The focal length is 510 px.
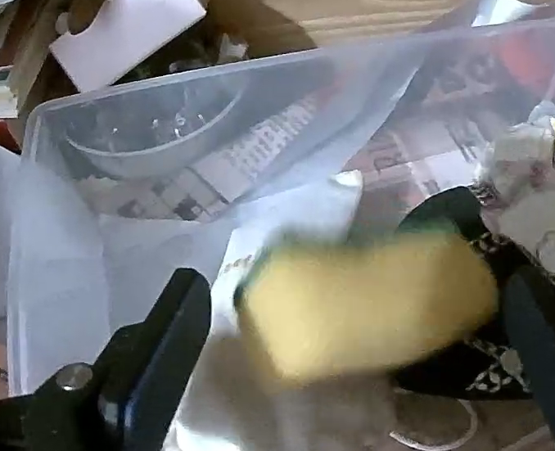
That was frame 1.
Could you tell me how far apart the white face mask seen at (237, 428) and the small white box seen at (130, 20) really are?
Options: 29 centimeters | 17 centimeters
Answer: 17 centimeters
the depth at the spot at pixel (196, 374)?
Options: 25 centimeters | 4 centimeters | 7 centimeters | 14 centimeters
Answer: 14 centimeters
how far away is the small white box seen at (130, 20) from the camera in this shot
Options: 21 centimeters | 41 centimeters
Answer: 21 centimeters
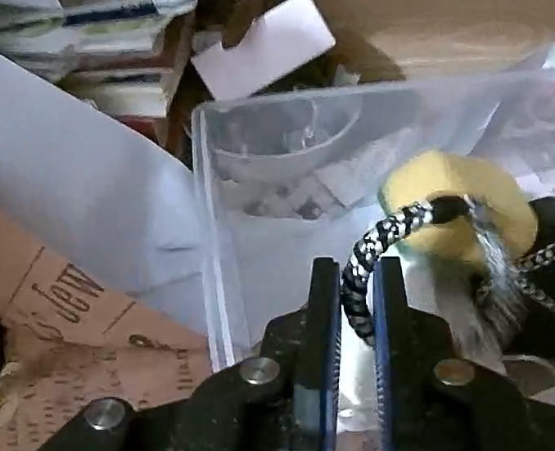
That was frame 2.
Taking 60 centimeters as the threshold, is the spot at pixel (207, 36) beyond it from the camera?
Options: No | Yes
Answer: No
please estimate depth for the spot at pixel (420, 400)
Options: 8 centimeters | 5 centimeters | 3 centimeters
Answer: 8 centimeters
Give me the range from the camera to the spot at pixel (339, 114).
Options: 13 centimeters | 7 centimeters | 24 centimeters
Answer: 24 centimeters
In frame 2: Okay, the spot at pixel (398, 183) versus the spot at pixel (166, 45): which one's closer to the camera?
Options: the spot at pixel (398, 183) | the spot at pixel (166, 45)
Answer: the spot at pixel (398, 183)
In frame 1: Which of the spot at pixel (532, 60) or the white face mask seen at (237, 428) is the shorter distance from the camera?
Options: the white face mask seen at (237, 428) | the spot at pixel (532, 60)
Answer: the white face mask seen at (237, 428)
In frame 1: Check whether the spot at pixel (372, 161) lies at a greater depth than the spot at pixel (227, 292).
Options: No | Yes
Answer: Yes
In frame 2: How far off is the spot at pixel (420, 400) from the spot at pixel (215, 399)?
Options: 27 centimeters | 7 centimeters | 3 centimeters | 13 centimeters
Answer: 3 centimeters
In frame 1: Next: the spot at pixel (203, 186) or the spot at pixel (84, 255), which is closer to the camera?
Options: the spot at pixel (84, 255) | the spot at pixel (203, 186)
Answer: the spot at pixel (84, 255)
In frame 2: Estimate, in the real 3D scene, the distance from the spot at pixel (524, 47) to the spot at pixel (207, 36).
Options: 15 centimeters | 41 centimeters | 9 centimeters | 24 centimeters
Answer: 24 centimeters
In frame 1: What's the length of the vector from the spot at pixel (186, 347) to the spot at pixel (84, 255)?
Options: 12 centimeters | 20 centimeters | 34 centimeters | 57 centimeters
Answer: 12 centimeters
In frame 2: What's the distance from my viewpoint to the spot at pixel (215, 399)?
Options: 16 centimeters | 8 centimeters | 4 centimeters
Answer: 8 centimeters
